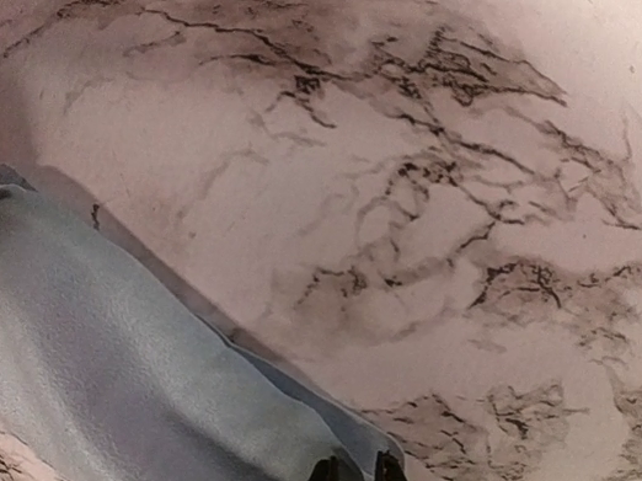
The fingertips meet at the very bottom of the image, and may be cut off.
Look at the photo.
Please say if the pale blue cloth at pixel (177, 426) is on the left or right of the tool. left
